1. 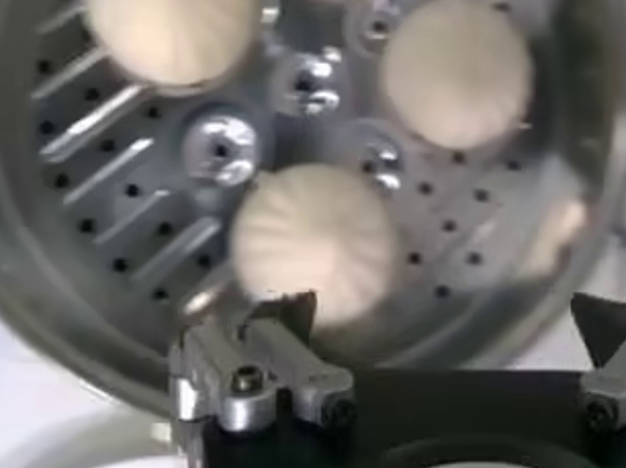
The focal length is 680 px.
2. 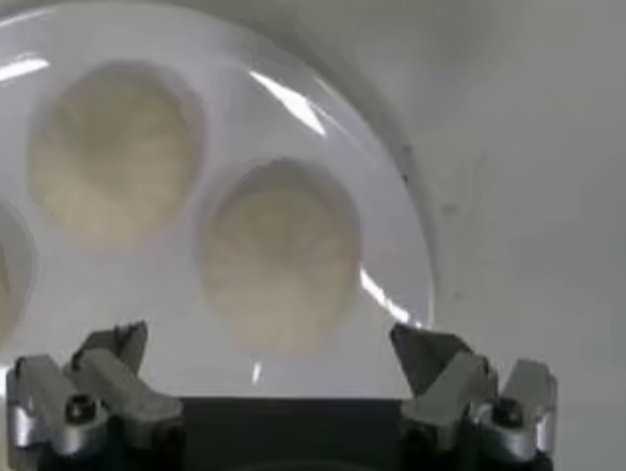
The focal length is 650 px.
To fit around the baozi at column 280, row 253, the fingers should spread 3.5 inches.
